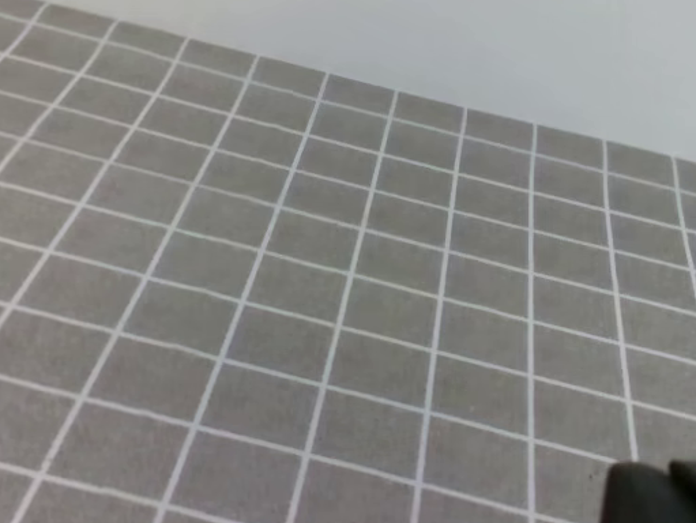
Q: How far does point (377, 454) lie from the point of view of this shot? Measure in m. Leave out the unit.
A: 0.34
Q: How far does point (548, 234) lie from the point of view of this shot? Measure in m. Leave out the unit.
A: 0.49
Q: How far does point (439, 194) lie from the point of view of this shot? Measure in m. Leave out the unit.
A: 0.49
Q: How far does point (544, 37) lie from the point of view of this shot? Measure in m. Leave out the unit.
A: 0.53
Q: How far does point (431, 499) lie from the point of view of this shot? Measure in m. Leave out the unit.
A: 0.33
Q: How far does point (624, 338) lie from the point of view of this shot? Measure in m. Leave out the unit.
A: 0.43
